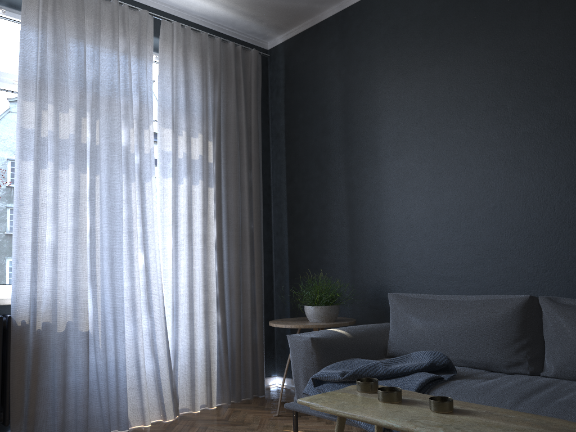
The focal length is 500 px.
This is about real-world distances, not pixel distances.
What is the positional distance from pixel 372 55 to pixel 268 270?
1906mm

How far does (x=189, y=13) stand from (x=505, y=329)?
10.5 ft

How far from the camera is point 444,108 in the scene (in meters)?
3.16

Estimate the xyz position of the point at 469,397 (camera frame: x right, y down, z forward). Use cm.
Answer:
(75, 72, 207)

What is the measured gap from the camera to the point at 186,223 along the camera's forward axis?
3.56m

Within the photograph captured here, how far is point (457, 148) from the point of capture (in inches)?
121

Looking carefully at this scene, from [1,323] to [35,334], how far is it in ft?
0.60

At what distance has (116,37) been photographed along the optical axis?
3.28 meters

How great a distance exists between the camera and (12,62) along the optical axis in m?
3.24

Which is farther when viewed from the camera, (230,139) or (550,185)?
(230,139)

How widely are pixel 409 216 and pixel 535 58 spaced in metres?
1.17

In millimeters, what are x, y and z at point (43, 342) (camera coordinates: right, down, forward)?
(-1400, 677, 2856)

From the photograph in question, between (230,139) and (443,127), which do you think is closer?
(443,127)

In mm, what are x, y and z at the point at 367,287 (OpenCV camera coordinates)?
(566, 449, 3544)

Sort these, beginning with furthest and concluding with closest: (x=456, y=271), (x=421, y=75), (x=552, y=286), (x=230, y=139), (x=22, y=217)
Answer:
(x=230, y=139), (x=421, y=75), (x=456, y=271), (x=22, y=217), (x=552, y=286)

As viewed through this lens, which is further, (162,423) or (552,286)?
(162,423)

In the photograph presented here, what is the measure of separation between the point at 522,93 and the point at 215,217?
2170mm

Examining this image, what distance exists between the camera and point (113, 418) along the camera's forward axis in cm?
306

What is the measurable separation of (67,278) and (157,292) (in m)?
0.57

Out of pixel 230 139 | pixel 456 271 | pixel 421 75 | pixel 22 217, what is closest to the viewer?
pixel 22 217

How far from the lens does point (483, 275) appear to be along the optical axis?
9.58 feet

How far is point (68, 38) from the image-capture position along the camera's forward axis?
3.12 m

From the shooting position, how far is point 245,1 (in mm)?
3791
